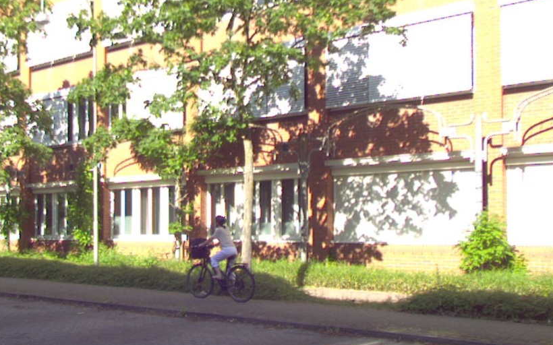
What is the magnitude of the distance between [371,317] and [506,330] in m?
2.13

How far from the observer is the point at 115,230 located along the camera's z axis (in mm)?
24431

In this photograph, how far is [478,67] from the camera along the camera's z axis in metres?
17.4

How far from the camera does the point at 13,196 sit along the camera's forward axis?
1090 inches

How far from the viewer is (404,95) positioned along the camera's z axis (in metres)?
18.2

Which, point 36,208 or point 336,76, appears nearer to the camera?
point 336,76

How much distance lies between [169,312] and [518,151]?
30.8 ft

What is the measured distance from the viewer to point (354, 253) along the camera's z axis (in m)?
18.9

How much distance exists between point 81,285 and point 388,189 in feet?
28.1

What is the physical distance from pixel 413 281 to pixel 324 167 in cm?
444

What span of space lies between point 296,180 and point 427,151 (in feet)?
13.3

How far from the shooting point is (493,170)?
16984 mm

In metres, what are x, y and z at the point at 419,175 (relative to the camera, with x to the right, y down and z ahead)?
(3.66, 0.11, 18.29)

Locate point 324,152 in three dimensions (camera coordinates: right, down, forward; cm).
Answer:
(130, -52, 1942)

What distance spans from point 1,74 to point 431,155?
14.3 m

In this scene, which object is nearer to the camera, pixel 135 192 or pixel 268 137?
pixel 268 137

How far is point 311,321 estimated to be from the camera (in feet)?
35.4

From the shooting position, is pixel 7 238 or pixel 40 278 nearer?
pixel 40 278

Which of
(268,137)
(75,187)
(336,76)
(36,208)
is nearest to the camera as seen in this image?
(336,76)

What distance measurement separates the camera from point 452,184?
17.9m

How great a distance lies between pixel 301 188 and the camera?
18.8 m

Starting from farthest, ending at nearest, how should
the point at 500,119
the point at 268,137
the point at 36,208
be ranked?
the point at 36,208 > the point at 268,137 > the point at 500,119

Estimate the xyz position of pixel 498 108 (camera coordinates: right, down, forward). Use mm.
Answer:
(5192, -1445, 17037)
